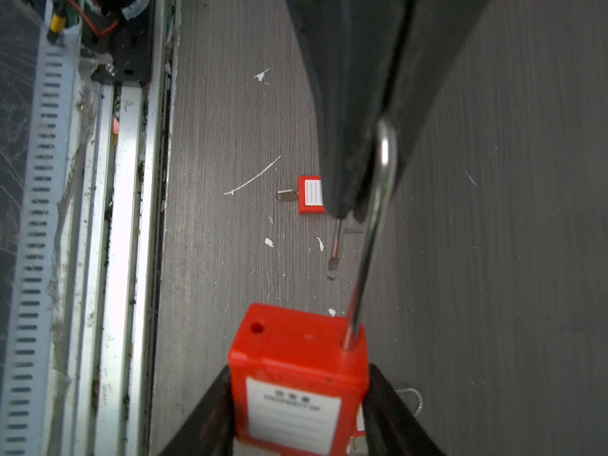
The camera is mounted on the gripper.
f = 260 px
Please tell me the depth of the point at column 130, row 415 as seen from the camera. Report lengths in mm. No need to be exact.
260

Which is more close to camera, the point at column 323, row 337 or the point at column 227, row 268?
point at column 323, row 337

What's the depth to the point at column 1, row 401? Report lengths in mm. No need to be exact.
245

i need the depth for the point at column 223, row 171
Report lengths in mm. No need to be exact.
298

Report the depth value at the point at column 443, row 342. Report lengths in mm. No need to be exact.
307

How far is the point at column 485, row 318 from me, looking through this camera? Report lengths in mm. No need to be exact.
316

